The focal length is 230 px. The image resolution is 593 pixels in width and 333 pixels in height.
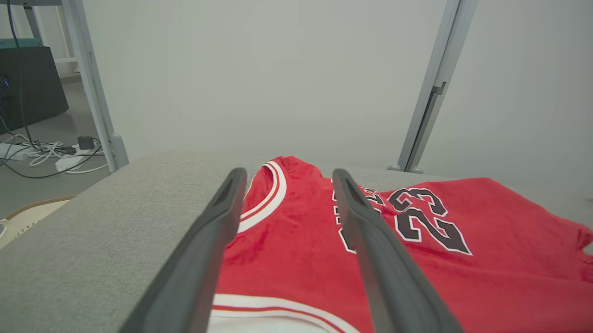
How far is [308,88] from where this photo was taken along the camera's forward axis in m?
0.638

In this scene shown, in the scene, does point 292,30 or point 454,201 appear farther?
point 292,30

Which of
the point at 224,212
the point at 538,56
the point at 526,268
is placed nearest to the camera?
the point at 224,212

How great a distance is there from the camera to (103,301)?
18.1 cm

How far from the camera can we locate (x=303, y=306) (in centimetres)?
18.1

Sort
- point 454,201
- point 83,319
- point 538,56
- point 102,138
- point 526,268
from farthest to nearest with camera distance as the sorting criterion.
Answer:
point 102,138 > point 538,56 > point 454,201 > point 526,268 > point 83,319

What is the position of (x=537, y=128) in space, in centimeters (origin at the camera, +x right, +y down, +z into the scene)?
(68.2, -9.0, 61.3)

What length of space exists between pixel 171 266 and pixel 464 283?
252 millimetres

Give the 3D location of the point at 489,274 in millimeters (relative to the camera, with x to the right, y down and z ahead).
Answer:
(185, 110, 209)

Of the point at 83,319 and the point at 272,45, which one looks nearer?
the point at 83,319

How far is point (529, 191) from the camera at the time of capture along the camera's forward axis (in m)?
0.394

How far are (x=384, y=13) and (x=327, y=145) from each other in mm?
372

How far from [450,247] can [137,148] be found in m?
0.936

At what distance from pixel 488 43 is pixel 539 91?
20.4 centimetres

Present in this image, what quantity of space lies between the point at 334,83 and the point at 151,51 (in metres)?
0.533

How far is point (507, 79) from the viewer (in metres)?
0.570

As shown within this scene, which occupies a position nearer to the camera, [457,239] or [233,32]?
[457,239]

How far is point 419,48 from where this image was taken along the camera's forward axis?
0.564 meters

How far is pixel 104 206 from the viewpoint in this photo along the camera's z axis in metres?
0.289

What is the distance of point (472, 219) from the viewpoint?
0.877 ft

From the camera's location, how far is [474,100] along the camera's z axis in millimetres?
602

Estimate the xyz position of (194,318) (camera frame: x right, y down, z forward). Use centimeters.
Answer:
(-2.6, 4.0, 5.6)

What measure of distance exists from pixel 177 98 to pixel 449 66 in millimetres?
774
